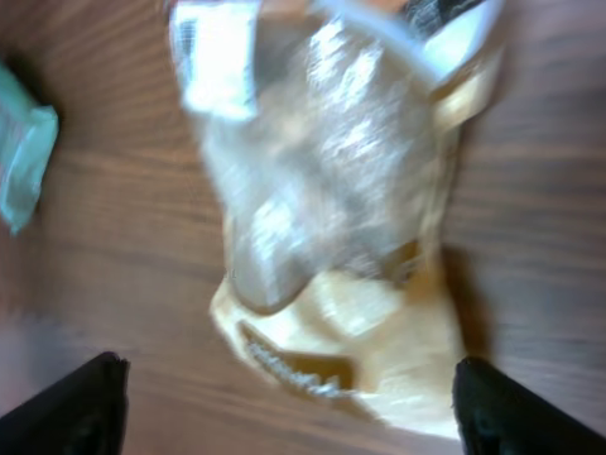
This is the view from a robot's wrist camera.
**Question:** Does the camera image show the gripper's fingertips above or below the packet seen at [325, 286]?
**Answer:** below

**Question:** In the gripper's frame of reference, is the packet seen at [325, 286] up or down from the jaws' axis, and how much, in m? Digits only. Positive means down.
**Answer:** 0.021

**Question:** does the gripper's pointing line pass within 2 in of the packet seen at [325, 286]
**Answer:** yes

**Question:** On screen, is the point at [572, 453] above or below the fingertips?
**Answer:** below

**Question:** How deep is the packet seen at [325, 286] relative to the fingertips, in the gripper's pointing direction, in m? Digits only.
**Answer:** 0.070

